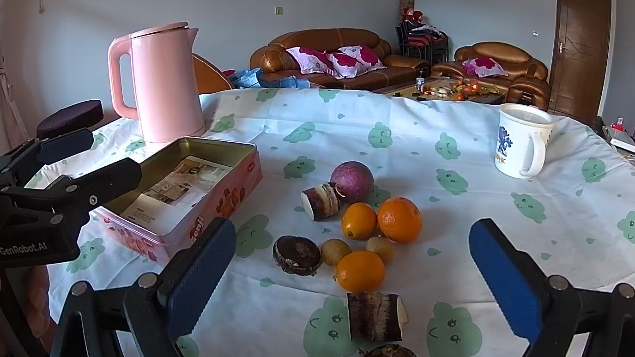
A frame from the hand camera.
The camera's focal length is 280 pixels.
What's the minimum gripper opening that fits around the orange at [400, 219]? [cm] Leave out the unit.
4.3
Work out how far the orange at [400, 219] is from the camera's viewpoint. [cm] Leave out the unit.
26.1
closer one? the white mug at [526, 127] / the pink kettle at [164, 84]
white mug
